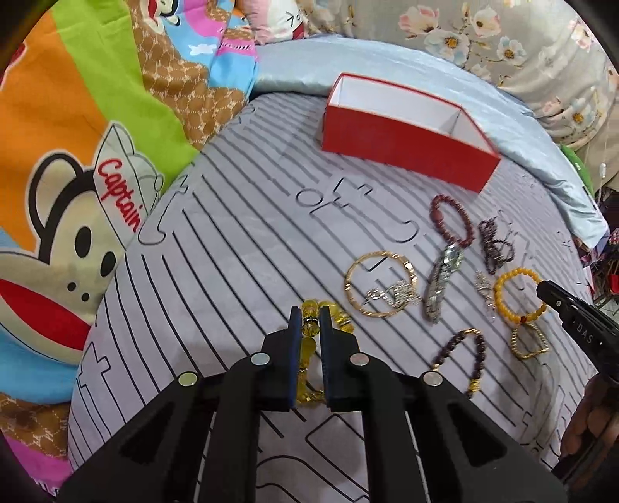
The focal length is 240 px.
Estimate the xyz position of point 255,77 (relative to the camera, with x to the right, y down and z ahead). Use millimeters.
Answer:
(-105, -337, 365)

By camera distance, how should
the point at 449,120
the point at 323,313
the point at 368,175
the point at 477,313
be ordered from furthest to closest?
the point at 449,120
the point at 368,175
the point at 477,313
the point at 323,313

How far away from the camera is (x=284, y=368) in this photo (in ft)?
0.239

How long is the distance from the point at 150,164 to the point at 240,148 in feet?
0.377

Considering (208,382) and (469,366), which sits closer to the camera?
(208,382)

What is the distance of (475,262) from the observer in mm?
203

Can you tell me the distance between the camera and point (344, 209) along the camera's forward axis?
0.225m

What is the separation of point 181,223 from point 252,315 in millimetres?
116

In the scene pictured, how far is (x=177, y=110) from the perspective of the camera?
284 millimetres

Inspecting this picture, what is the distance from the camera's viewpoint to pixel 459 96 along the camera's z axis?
0.458m

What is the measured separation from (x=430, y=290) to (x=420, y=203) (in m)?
0.107

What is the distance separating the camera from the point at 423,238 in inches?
8.41

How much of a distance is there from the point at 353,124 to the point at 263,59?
0.443m

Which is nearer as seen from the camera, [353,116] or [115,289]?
[115,289]

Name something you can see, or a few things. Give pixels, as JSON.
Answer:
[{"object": "loud cartoon monkey blanket", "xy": [69, 239]}]

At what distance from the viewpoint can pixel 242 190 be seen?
230mm

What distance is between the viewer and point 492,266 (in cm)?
20.1

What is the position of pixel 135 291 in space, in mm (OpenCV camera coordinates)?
(-149, 35, 162)
